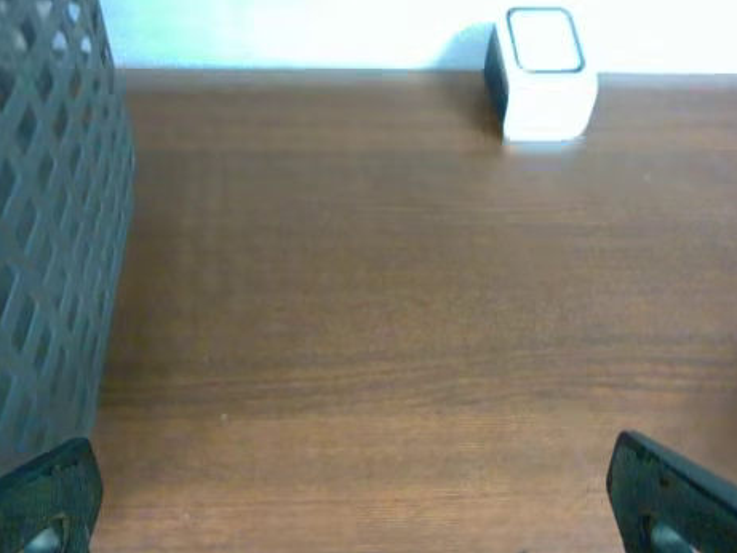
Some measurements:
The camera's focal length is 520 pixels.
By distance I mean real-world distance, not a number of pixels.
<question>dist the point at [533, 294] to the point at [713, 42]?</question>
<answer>Looks like 17.8 inches.</answer>
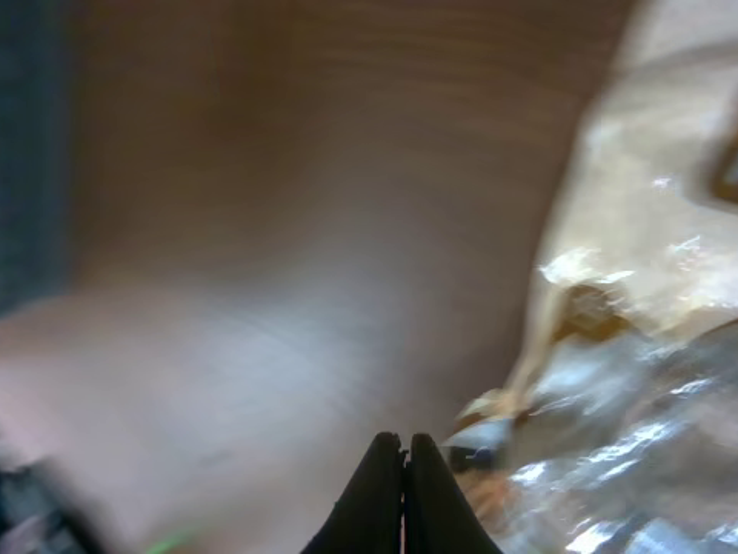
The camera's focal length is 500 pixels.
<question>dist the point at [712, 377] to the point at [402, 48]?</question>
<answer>Looks like 7.4 inches.</answer>
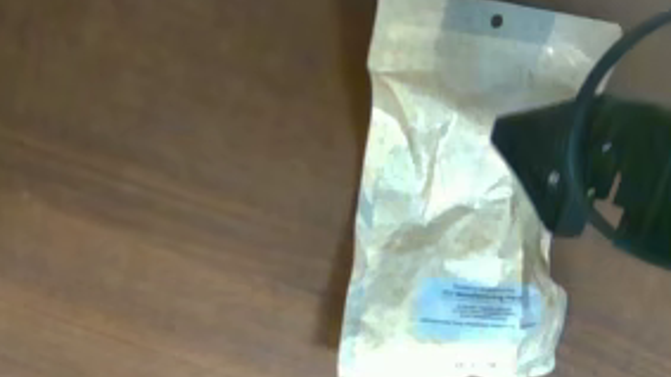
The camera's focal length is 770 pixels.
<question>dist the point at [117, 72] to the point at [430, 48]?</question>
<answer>Looks like 7.1 inches.</answer>
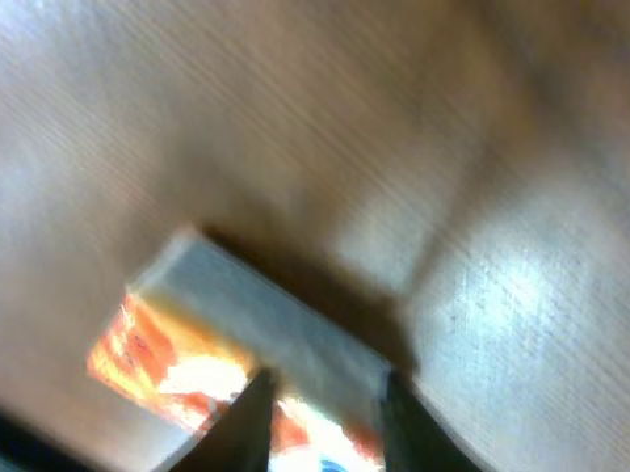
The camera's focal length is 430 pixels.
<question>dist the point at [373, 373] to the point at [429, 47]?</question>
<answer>Looks like 3.0 inches.</answer>
